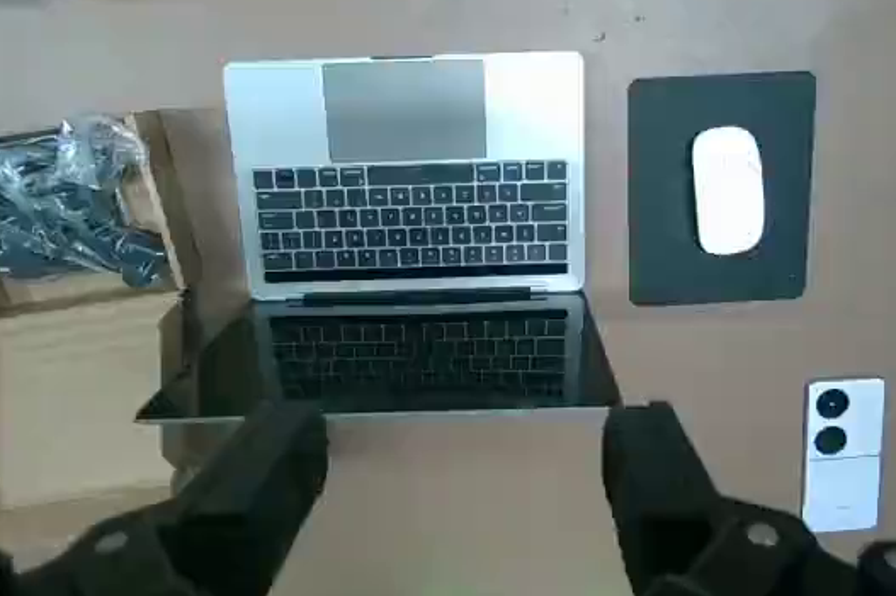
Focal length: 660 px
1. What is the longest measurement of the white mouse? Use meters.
0.111 m.
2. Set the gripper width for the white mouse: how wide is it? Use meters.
0.056 m.
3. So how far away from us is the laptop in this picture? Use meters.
0.580 m.
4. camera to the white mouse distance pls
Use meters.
0.557 m.
